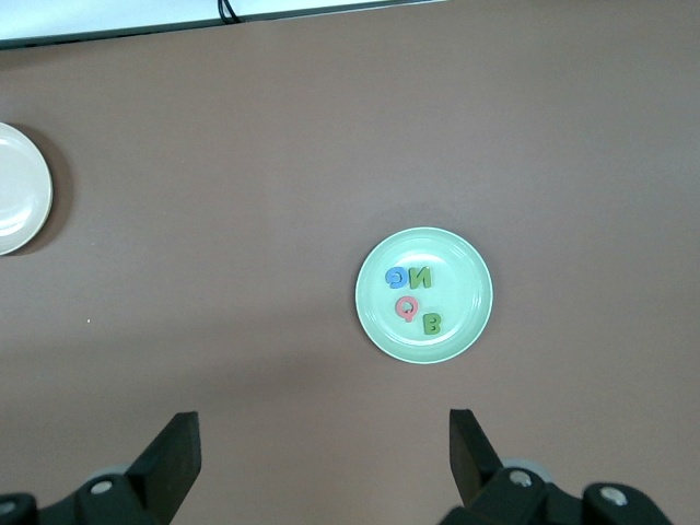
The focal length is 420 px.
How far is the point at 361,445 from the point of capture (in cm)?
64.0

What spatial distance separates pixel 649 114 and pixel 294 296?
1.936 feet

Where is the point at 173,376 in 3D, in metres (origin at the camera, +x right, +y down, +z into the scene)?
(-0.272, 0.171, 0.638)

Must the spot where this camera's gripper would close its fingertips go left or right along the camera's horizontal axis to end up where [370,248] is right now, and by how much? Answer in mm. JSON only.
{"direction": "right", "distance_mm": 37}

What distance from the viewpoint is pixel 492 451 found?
11.8 centimetres

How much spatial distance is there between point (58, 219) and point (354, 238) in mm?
446

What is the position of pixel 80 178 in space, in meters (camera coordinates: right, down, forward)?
(-0.407, -0.128, 0.627)

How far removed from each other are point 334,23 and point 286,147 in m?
0.194

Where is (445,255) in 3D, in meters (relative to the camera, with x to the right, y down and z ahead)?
(0.137, -0.013, 0.624)

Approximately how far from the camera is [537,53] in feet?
2.023

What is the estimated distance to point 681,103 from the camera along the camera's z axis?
2.029 feet

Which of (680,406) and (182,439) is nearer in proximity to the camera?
(182,439)

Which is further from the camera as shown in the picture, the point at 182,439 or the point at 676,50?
the point at 676,50

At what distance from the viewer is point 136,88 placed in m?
0.621

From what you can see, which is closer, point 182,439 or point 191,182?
point 182,439

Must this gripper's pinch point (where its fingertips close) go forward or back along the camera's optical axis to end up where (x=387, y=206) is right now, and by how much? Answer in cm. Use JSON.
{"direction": "forward", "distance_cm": 46.3}

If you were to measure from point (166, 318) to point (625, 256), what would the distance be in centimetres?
69.3

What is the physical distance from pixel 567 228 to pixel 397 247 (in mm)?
255

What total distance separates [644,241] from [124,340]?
796 mm

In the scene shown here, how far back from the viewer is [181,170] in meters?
0.626

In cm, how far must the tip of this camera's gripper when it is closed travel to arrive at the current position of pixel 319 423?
51.0

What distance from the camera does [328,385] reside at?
0.637m

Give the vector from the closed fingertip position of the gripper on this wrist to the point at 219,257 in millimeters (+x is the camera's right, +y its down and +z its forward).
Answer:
(-188, -70, 467)

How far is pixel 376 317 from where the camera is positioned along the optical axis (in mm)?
624

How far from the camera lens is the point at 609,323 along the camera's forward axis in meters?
0.630
